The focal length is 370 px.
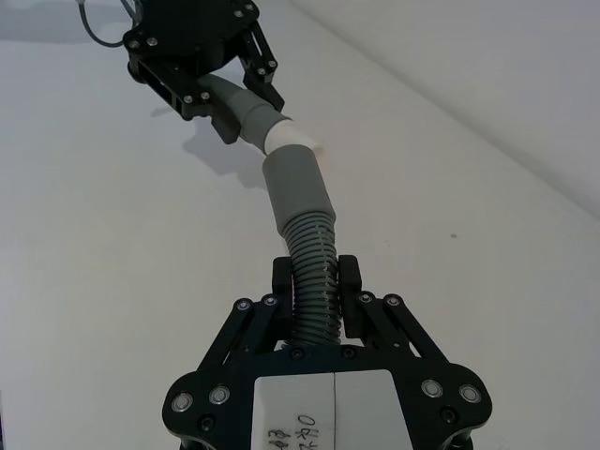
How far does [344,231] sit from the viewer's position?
0.300 m

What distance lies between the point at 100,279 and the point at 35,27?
1.388ft

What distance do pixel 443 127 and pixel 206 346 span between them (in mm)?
334

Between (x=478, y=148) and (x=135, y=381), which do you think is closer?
(x=135, y=381)

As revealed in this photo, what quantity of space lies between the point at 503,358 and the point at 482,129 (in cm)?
26.9

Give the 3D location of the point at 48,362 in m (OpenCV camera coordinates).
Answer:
(-0.153, 0.083, 0.219)

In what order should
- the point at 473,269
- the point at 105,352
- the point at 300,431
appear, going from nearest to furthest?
the point at 300,431, the point at 105,352, the point at 473,269

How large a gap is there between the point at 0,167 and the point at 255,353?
324 mm

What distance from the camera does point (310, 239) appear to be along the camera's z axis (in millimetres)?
160

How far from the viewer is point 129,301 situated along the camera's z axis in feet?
0.814

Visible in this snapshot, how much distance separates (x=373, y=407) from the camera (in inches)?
3.82

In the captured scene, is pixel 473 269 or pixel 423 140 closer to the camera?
pixel 473 269

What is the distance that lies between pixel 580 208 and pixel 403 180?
0.170 metres

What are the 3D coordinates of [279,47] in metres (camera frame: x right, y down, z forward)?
(-0.029, -0.238, 0.491)

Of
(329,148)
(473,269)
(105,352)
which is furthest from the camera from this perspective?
(329,148)

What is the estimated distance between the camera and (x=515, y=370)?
0.778 ft

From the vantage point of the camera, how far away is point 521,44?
36.4cm

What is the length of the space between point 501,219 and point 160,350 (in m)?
0.291

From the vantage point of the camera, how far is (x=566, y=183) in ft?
1.203

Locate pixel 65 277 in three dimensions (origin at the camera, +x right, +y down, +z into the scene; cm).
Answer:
(-16.6, 3.6, 25.6)

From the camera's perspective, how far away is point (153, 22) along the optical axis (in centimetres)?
21.7

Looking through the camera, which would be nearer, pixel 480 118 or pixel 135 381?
pixel 135 381

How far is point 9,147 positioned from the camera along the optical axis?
333 mm
